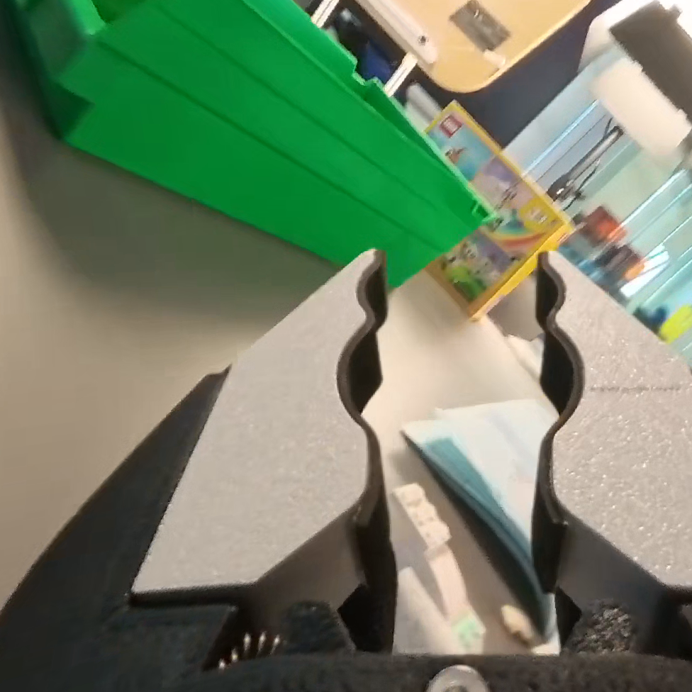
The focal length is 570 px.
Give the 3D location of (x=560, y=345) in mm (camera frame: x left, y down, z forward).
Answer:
(-39, 0, 96)

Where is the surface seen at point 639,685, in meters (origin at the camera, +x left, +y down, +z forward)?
(-0.027, 0.030, 0.049)

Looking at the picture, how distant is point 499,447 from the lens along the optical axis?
0.322 meters

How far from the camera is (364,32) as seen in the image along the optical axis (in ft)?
5.797

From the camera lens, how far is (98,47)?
0.801ft

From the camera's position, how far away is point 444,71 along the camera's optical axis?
0.625 m

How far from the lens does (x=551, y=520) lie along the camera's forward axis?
0.227ft

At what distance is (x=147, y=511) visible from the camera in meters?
0.080

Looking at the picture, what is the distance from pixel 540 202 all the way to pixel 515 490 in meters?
0.348

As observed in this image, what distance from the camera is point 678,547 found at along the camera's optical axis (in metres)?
0.062

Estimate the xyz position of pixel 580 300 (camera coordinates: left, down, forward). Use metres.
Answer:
(-0.047, -0.009, 0.105)

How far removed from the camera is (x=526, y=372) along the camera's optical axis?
594mm

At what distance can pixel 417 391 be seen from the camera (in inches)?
14.13
